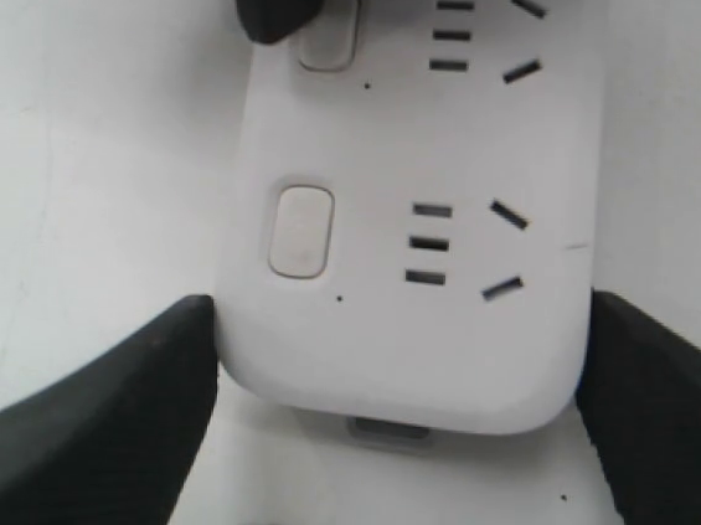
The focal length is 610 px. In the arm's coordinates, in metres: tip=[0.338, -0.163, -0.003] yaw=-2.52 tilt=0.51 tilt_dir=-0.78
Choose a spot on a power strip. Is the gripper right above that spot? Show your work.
Power strip: pixel (410, 328)
Going straight down, the gripper lands at: (401, 362)
Gap right in the picture ≈ 0.002 m
Gap up in the picture ≈ 0.008 m
Picture right, in the arm's axes = (cos(yaw), sin(yaw)) = (cos(-2.52), sin(-2.52)) = (-0.813, -0.582)
Picture up, in the arm's axes = (-sin(yaw), cos(yaw)) = (0.582, -0.813)
Move = gap right * picture right + gap up * picture up = 0.002 * (-0.813, -0.582) + 0.008 * (0.582, -0.813) = (0.003, -0.008) m
New position = tip + move = (0.338, -0.163) + (0.003, -0.008) = (0.341, -0.171) m
Distance to move = sqrt(0.003^2 + (-0.008)^2) = 0.009 m
Lined up (within 0.02 m)? 0.009 < 0.02, so yes
